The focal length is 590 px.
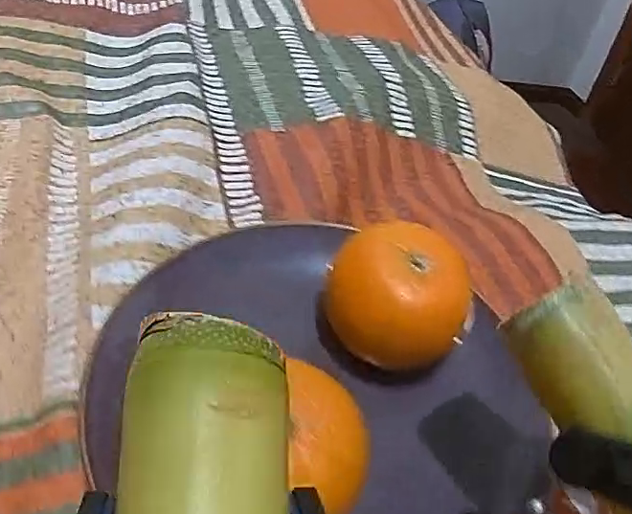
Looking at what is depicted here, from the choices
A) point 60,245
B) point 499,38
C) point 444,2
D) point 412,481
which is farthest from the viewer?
point 499,38

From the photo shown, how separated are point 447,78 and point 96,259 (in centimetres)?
34.5

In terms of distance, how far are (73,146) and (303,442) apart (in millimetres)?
233

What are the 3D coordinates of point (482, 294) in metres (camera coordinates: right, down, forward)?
(0.087, 0.017, 0.301)

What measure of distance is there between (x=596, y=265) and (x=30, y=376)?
0.331m

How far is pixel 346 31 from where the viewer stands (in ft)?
1.532

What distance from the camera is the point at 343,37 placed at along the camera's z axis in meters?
0.457

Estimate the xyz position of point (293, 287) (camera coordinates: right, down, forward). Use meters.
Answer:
(-0.010, 0.013, 0.261)

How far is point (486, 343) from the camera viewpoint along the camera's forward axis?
0.863ft

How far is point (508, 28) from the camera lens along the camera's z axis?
5.776ft

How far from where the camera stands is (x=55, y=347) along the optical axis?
0.221m

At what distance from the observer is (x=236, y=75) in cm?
38.9

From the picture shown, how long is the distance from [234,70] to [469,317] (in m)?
0.235

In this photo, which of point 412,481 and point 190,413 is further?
point 412,481

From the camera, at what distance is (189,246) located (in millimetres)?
260

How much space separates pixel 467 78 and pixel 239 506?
0.481 m

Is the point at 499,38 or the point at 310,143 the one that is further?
the point at 499,38

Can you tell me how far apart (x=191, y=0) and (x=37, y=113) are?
7.03 inches

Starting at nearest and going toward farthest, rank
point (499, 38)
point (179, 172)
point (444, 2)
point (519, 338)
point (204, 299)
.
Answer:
point (519, 338), point (204, 299), point (179, 172), point (444, 2), point (499, 38)

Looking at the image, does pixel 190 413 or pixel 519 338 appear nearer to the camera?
pixel 190 413

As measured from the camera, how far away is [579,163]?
1.870 meters

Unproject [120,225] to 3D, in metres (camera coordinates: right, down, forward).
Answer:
(-0.093, -0.017, 0.271)

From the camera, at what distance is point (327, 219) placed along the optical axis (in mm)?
316
